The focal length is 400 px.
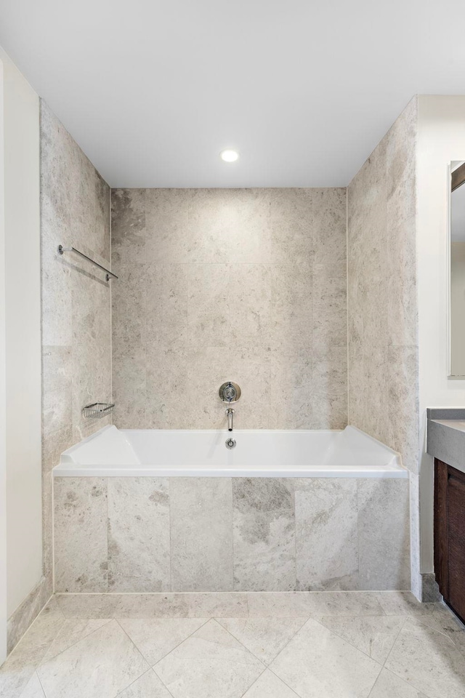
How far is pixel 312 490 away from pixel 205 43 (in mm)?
1981

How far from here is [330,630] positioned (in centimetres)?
169

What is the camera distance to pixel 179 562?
1.95 metres

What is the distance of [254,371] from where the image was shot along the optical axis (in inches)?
117

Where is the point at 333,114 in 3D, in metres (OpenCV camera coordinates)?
(0.51, -1.18, 2.01)

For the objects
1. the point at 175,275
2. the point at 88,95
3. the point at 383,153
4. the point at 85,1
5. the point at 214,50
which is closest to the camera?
the point at 85,1

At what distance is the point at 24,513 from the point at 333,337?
2.23m

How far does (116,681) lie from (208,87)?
7.96 feet

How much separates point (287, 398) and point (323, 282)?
906mm

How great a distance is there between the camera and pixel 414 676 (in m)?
1.44

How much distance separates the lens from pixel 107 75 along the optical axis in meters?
1.71

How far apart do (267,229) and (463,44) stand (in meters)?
1.57

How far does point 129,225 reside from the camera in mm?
2977

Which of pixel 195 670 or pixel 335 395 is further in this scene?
pixel 335 395

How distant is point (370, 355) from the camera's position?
2.47 metres

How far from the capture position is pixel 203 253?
9.73 ft

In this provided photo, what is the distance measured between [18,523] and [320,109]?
7.74ft

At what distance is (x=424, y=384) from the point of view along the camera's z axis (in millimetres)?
1881

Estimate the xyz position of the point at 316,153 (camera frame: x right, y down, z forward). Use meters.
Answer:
(0.51, -1.19, 2.42)

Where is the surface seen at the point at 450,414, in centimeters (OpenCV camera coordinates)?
(102, 31, 186)

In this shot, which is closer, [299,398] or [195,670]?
[195,670]

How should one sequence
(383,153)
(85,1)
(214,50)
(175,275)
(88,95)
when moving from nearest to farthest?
(85,1), (214,50), (88,95), (383,153), (175,275)

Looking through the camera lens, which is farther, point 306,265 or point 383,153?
point 306,265
